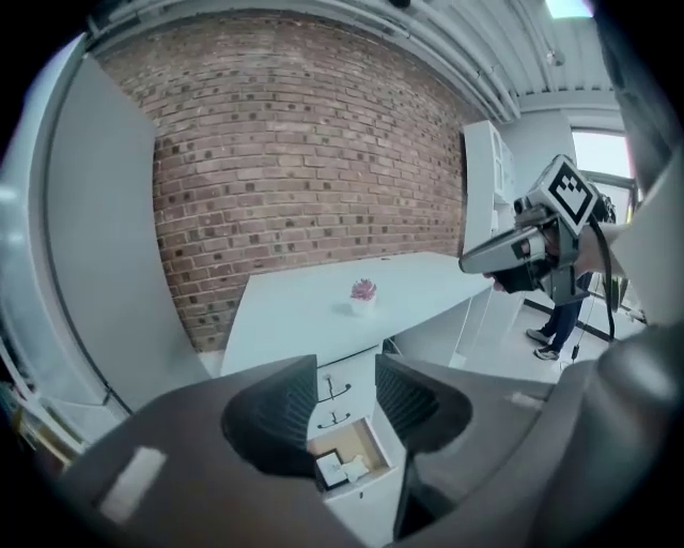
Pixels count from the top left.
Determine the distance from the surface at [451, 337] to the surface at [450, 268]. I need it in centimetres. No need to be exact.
Straight line: 36 cm.
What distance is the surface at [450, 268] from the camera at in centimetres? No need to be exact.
73 cm.
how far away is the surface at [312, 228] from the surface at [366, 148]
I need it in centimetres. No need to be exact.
Looks like 55 cm.
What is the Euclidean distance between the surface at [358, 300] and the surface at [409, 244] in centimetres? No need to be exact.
About 89 cm.
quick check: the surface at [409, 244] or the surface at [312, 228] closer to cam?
It looks like the surface at [312, 228] is nearer.
